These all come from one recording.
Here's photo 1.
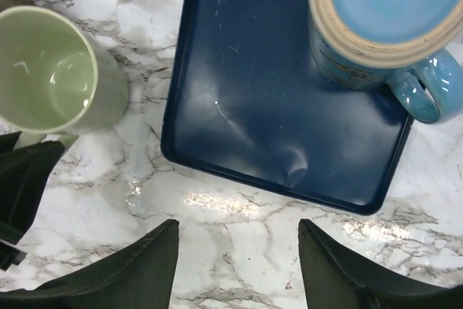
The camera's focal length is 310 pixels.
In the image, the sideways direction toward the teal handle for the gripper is right.
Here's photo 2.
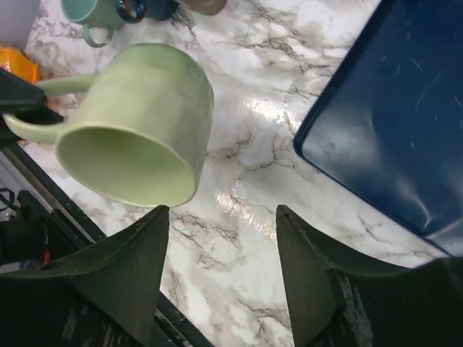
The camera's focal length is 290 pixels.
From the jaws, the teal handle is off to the left as seen in the photo.
